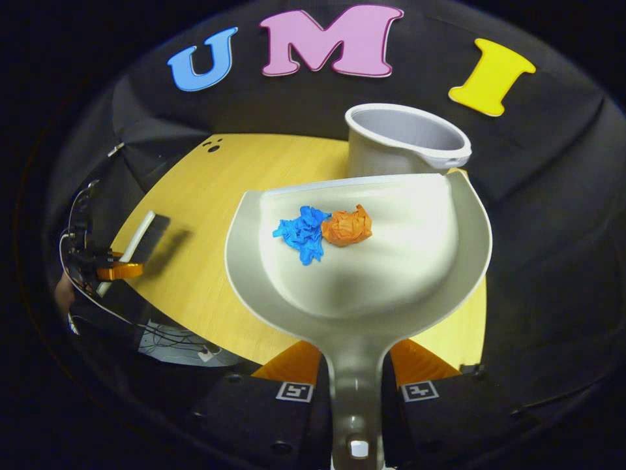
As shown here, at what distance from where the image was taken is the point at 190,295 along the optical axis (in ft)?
1.177

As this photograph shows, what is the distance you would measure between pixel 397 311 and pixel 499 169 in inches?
23.04

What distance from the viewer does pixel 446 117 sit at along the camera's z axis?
355 mm

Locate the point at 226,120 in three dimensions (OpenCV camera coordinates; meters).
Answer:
(-0.333, -0.454, 0.594)

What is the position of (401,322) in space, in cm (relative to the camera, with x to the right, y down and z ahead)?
(5.2, 6.2, 10.9)

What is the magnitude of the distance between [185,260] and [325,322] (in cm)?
40.5

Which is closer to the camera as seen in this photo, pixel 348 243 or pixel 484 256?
pixel 484 256

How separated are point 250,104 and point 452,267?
27.42 inches

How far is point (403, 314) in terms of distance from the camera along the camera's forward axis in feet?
0.382

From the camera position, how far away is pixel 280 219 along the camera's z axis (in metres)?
0.189

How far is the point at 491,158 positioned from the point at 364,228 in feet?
1.736

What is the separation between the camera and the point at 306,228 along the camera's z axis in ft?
0.574

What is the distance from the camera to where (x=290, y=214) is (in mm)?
187

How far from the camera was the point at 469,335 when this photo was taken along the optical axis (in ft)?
0.867

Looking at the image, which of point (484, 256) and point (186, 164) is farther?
point (186, 164)

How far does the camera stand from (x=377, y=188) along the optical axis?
164 millimetres

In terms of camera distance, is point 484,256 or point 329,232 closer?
point 484,256

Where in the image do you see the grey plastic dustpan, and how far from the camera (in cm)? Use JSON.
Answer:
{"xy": [360, 261], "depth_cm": 15.2}
